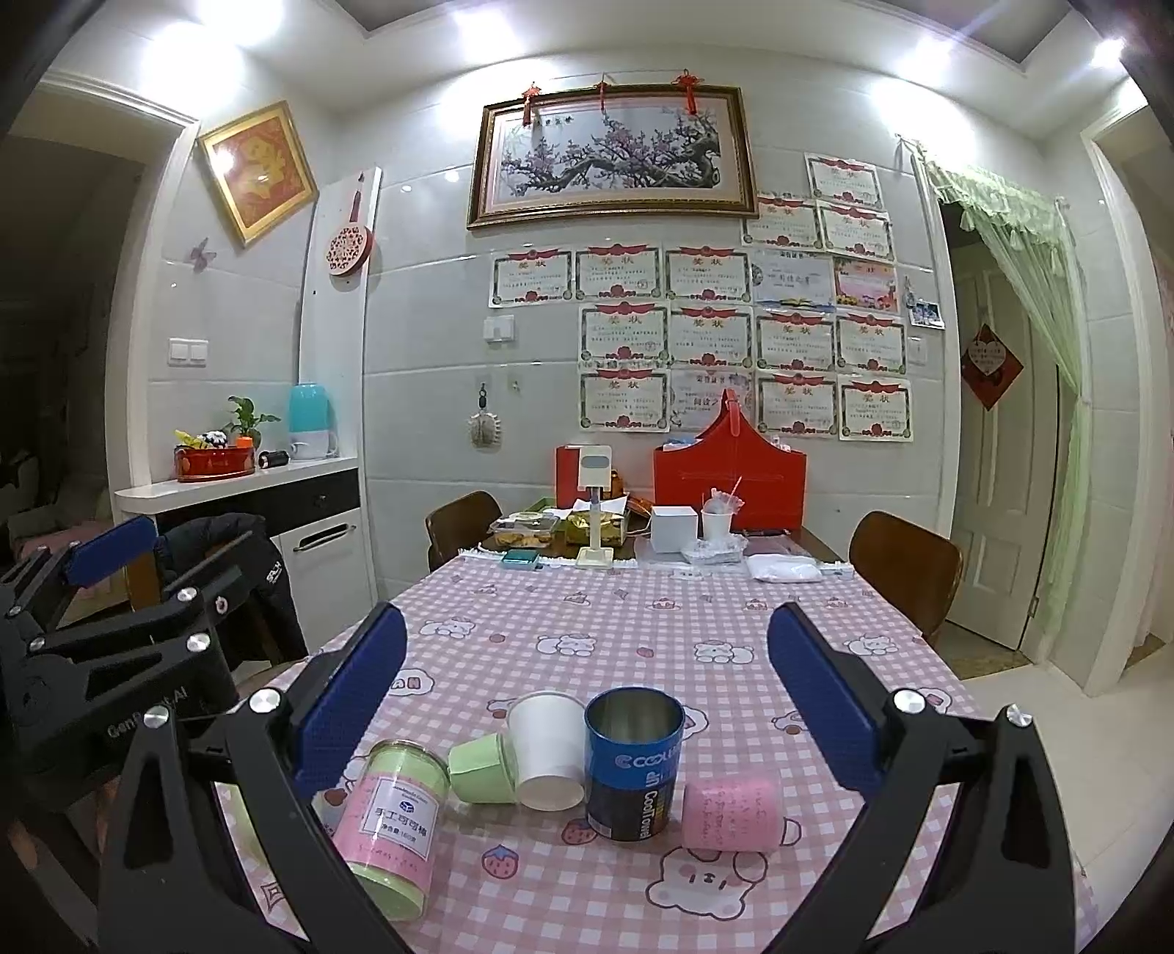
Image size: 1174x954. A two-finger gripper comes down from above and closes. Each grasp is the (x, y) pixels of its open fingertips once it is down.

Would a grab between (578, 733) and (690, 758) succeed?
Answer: Yes

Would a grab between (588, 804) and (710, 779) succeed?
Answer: No

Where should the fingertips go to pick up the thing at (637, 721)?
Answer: [[568, 742], [696, 747]]

